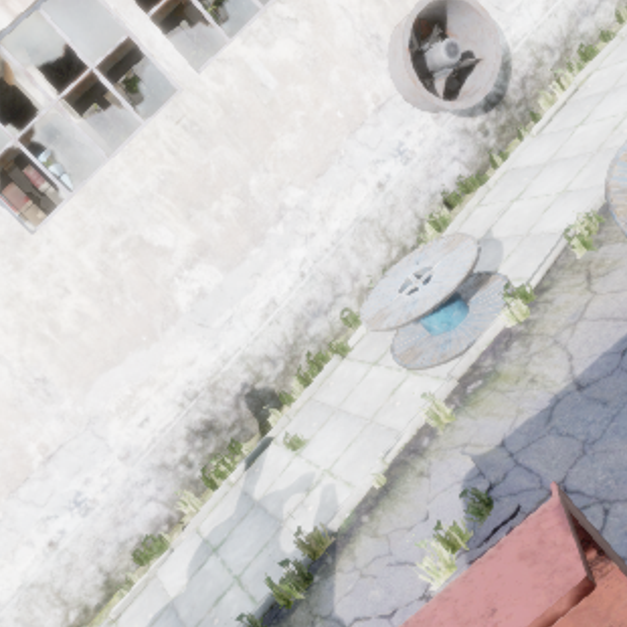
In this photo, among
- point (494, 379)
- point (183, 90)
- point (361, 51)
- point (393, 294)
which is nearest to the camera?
point (494, 379)

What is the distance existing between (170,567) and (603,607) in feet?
29.0

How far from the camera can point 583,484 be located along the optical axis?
6.84m

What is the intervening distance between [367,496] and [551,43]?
11.0m

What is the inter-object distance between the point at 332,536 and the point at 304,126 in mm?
7442

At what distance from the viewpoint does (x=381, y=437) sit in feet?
31.2

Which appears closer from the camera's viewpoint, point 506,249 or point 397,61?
point 506,249

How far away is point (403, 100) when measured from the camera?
1324cm

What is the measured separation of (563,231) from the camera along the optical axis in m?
10.5

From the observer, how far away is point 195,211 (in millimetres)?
11382

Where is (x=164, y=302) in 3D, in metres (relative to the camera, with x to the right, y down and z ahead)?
(-2.67, -0.20, 11.20)

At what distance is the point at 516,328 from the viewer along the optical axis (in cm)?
944

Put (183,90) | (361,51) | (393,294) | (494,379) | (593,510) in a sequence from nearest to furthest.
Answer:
(593,510) < (494,379) < (393,294) < (183,90) < (361,51)

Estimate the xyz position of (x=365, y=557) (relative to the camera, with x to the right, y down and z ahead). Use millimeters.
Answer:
(554, 2900, 7906)

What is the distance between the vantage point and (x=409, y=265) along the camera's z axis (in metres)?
11.0

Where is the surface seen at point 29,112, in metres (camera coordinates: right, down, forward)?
(-12.34, -8.74, 26.40)

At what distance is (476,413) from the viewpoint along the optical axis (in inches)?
340

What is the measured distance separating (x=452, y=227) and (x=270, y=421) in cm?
509

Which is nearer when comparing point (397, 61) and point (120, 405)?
point (120, 405)

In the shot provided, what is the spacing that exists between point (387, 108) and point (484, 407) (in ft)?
22.6

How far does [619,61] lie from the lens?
1392cm

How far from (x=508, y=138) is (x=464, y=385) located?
7.24 meters
